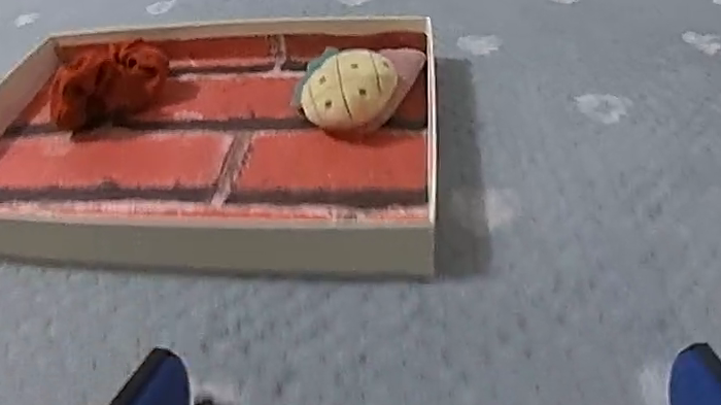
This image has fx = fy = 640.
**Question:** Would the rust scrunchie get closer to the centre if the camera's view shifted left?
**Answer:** Yes

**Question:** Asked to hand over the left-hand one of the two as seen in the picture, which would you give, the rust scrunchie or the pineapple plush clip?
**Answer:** The rust scrunchie

